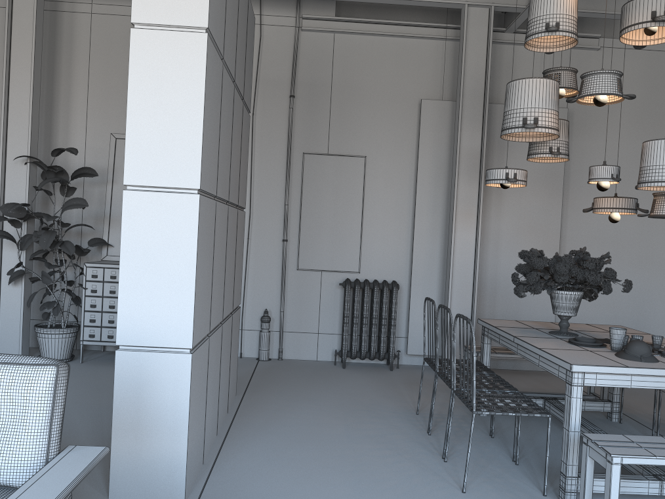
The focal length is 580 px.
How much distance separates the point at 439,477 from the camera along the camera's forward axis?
11.5 ft

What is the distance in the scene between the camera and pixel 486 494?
3.30 meters

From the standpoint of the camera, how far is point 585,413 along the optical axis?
5.07 metres

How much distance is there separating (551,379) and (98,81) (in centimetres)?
598

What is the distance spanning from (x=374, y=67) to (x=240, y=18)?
2.79 meters

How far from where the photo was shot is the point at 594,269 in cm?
409

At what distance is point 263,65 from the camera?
21.5ft

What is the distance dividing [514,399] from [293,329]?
339 centimetres

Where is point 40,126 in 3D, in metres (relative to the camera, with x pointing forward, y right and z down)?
(6.48, -3.26, -1.37)

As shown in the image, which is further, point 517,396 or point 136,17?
point 517,396

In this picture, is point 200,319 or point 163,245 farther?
point 200,319

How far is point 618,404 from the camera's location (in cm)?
487

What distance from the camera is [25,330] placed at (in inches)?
232

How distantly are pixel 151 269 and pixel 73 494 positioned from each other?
4.09 ft

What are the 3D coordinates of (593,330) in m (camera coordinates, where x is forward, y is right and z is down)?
(4.55, 2.04, 0.64)

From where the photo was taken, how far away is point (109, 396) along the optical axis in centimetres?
481

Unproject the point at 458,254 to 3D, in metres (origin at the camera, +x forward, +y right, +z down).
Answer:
(6.05, 1.31, 0.05)

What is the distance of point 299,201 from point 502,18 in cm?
338

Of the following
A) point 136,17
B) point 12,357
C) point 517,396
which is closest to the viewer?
point 12,357

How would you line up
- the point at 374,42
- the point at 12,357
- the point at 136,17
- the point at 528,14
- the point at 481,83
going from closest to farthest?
the point at 12,357
the point at 136,17
the point at 528,14
the point at 481,83
the point at 374,42

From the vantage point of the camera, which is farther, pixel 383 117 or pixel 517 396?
pixel 383 117

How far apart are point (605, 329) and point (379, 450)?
2140 millimetres

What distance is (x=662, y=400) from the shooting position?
565cm
